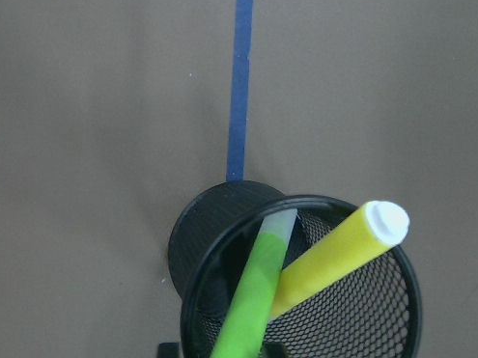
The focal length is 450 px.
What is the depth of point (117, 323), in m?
0.246
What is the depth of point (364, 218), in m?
0.146
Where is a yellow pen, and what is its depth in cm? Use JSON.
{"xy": [335, 261], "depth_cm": 16.0}
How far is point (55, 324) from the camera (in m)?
0.241
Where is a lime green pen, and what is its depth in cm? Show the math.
Pixel: (253, 290)
Endpoints: (240, 279), (275, 292)
Apparent size = √((275 - 240)² + (292 - 279)²) = 37 px
True size ≈ 1.5 cm
Depth = focal length · true size / apparent size = 450 · 1.5 / 37 = 18.2 cm
